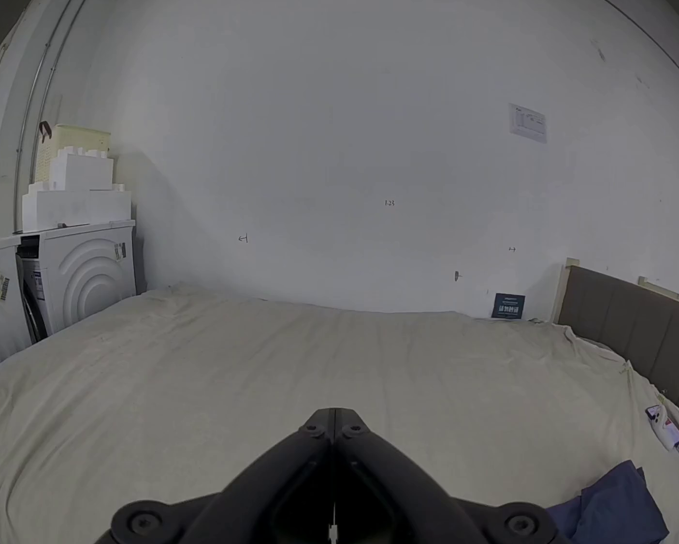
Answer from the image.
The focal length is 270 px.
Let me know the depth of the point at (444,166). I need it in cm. 109.8
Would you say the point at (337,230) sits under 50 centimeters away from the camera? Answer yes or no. no
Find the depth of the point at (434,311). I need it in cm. 121.3
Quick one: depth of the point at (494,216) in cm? 111.7
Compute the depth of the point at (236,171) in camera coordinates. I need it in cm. 116.5
